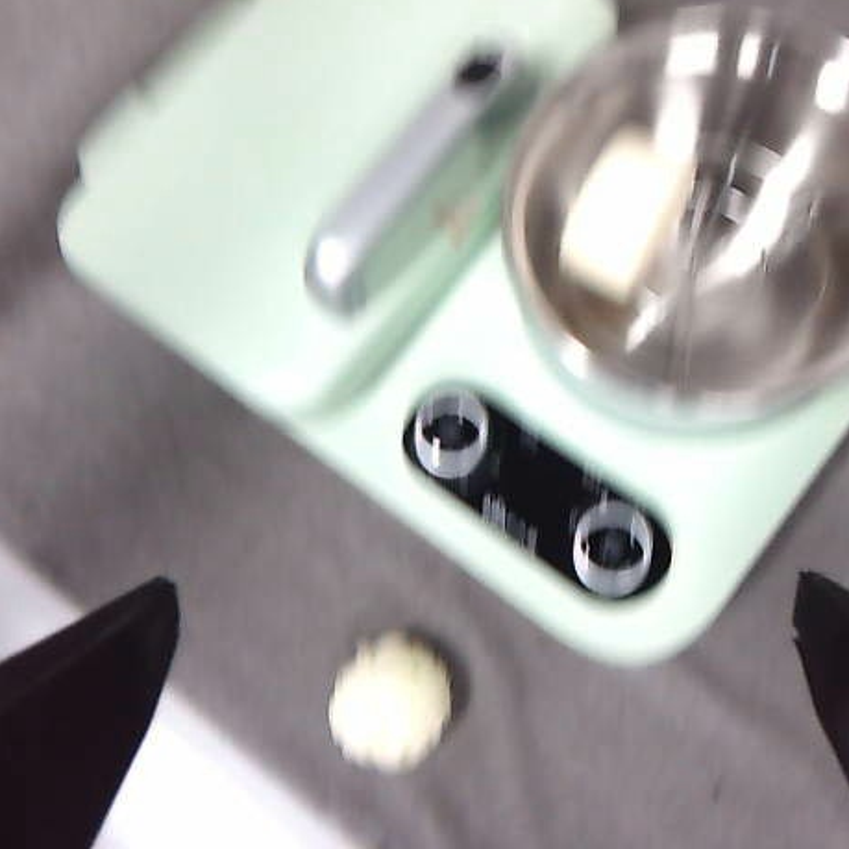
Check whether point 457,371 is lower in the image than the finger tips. No.
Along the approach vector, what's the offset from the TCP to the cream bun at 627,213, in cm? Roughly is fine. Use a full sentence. The cream bun at 627,213 lies ahead of the gripper tips, along the gripper axis, by 22 cm.
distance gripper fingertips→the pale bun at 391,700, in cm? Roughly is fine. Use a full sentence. The pale bun at 391,700 lies roughly 29 cm from the fingertips.
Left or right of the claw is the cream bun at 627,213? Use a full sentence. Compared with the jaws, the cream bun at 627,213 is off to the right.
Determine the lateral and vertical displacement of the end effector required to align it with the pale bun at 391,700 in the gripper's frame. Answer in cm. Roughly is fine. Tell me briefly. It's 4 cm to the left and 20 cm down.
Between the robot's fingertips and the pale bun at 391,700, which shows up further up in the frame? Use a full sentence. In the frame, the robot's fingertips appear further up.
